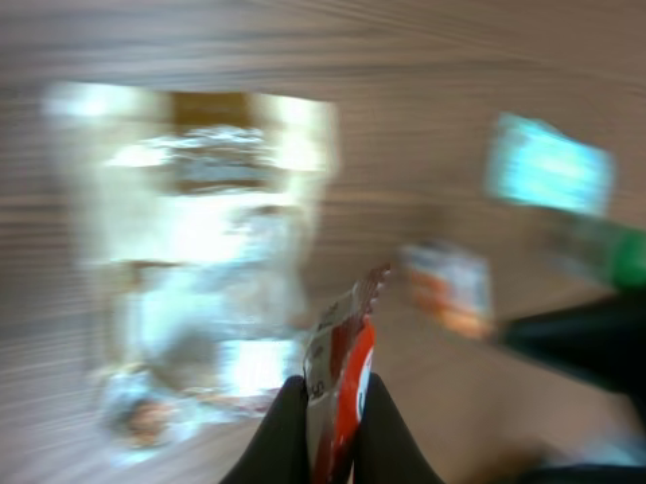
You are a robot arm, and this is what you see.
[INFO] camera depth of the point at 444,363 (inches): 17.4
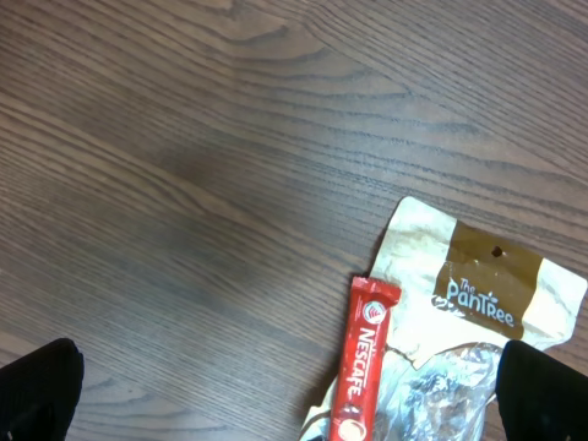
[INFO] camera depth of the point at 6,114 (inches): 10.3
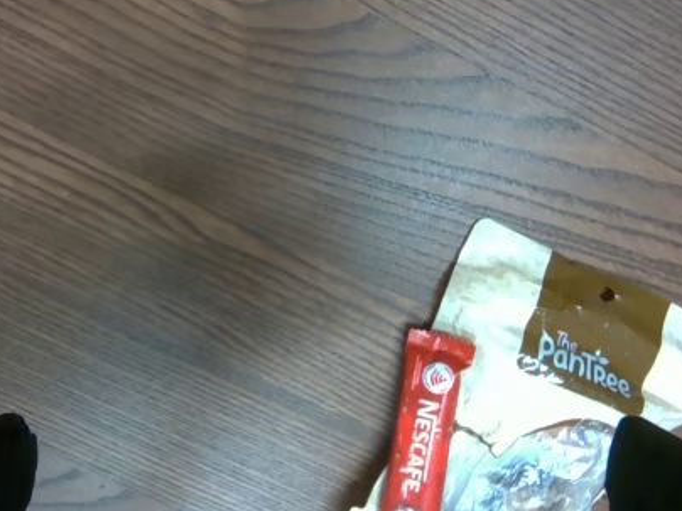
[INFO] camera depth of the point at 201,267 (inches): 11.0
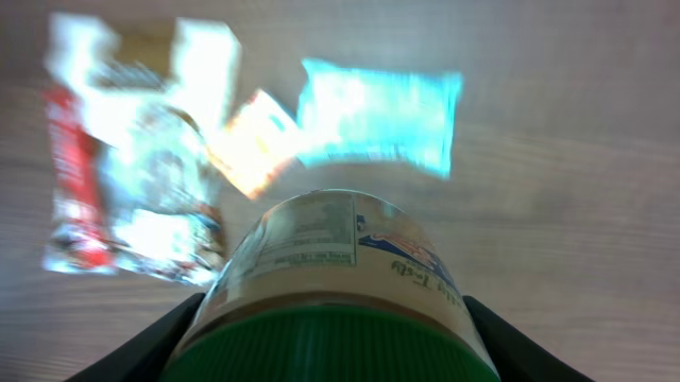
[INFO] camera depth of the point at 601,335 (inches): 12.7
